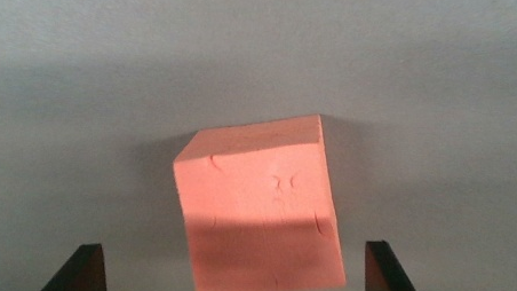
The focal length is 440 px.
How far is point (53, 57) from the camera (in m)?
0.23
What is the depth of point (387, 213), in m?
0.23
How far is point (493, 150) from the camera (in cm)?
21.9
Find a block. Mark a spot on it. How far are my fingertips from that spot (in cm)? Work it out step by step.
Where the fingertips would meet: pixel (235, 249), depth ≈ 16.4 cm
Block: pixel (253, 183), depth ≈ 16.6 cm
Forward = object depth - fingertip depth = 16.6 - 16.4 = 0.2 cm
Right of the fingertips ≈ 0.7 cm
Down from the fingertips ≈ -2.4 cm
Distance = √(forward² + right² + down²) = √(0.2² + 0.7² + (-2.4)²) = 2.5 cm
